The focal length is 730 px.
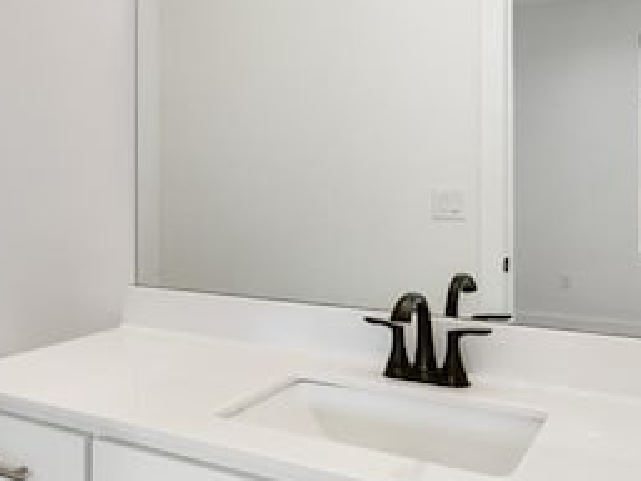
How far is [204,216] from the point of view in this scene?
1689 millimetres

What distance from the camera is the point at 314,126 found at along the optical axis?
157 cm

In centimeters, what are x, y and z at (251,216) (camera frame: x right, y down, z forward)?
(-16, -6, 164)

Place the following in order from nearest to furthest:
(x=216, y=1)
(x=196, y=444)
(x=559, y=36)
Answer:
(x=196, y=444) < (x=559, y=36) < (x=216, y=1)

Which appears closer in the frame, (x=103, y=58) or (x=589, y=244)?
(x=589, y=244)

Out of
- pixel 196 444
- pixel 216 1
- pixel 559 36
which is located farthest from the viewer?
pixel 216 1

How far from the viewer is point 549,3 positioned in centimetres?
135

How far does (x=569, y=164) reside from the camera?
4.45 feet

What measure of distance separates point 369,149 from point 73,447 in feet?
2.63

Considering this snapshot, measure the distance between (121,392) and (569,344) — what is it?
2.51 feet

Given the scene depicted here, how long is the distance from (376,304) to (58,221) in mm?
875

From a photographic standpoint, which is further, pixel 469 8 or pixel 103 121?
pixel 103 121

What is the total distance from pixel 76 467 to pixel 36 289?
875 mm

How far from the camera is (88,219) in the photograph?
1.79 m

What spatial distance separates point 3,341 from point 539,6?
1559mm

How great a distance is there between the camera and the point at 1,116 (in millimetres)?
1898

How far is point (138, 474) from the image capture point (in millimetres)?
1073

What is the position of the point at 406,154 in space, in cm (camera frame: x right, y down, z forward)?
(16, -17, 148)

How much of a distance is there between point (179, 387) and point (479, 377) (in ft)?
1.76

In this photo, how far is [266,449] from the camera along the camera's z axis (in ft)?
3.22

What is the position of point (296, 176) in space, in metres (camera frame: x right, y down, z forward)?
(-0.06, -0.14, 1.60)

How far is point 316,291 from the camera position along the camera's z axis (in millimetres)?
1558

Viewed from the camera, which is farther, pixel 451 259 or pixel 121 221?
pixel 121 221
